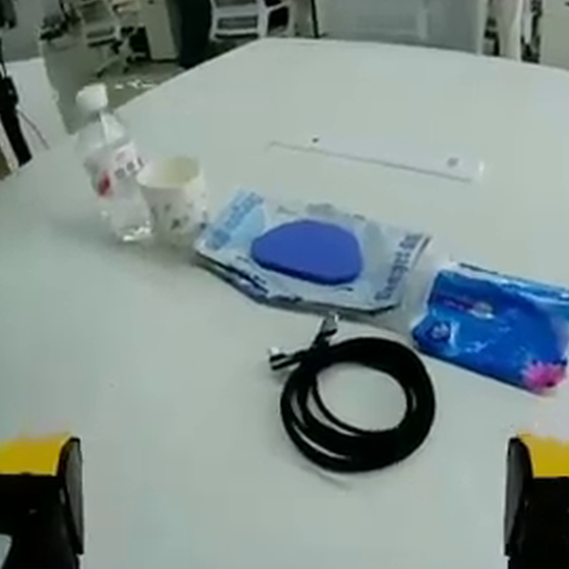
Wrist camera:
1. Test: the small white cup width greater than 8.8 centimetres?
no
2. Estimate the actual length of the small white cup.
10.1 centimetres
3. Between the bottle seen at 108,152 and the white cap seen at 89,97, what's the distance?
6.0 centimetres
